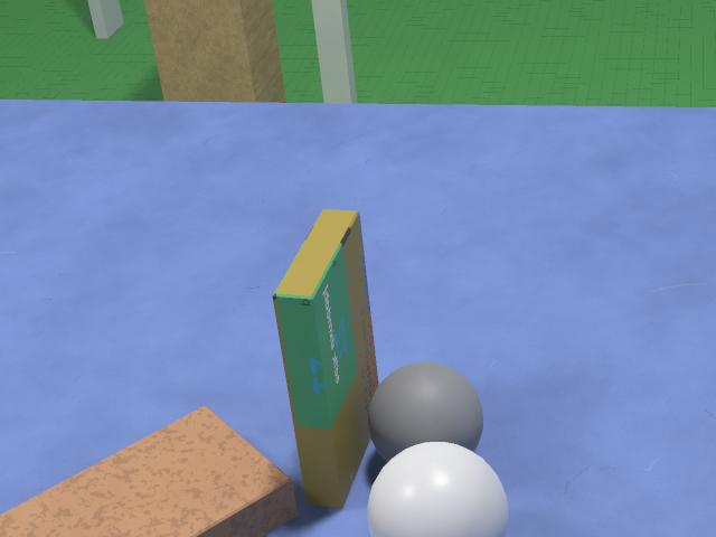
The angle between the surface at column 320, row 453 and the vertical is 0 deg.
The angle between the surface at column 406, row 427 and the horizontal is 60 deg.
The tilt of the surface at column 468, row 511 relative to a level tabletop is 50 deg.
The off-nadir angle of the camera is 58 deg.
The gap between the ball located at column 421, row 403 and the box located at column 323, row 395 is 0.5 cm.
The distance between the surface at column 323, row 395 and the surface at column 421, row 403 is 4.1 cm.
